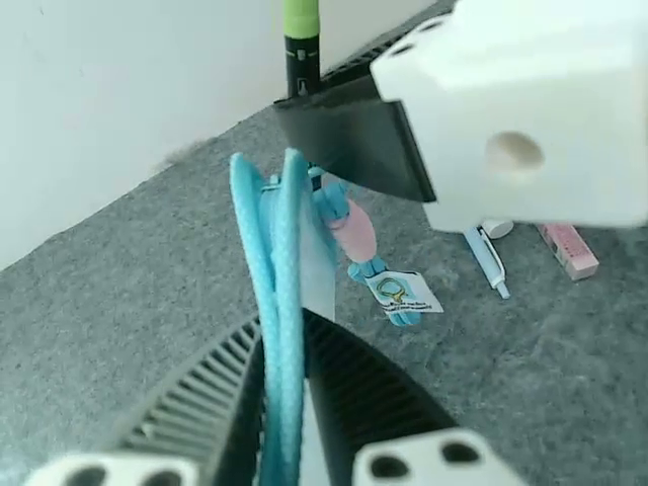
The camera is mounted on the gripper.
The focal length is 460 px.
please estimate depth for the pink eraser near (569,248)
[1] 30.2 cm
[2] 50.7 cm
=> 1
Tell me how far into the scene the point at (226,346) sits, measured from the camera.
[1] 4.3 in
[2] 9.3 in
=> 1
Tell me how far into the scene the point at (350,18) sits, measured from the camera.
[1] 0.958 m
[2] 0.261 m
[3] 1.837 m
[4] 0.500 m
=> 4
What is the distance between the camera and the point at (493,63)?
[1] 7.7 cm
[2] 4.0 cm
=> 1
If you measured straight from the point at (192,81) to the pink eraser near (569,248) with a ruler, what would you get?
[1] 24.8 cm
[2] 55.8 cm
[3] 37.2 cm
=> 3
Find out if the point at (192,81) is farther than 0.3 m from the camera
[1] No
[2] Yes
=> 2
